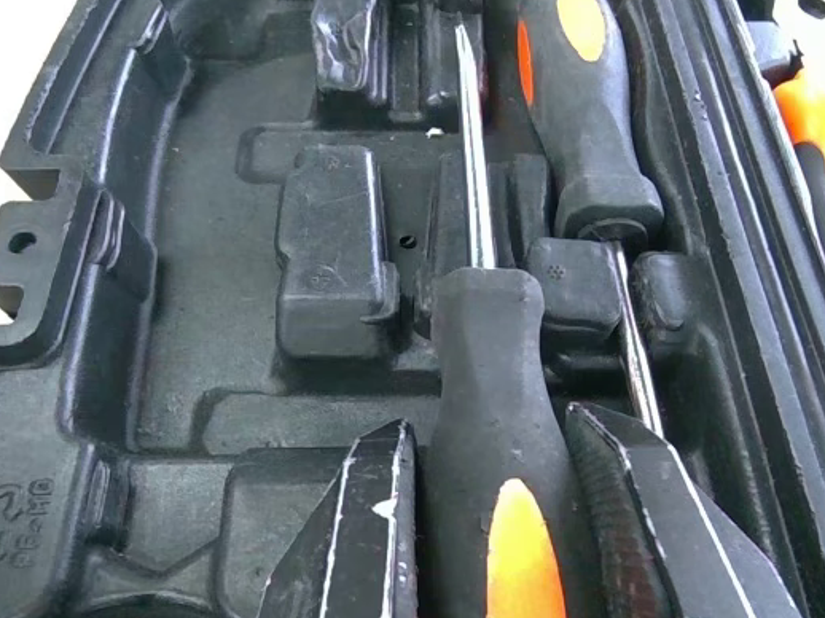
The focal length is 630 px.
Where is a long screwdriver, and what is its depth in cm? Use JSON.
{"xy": [570, 53], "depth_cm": 14.5}
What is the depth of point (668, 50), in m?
0.144
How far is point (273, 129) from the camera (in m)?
0.157
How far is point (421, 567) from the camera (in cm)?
7.3
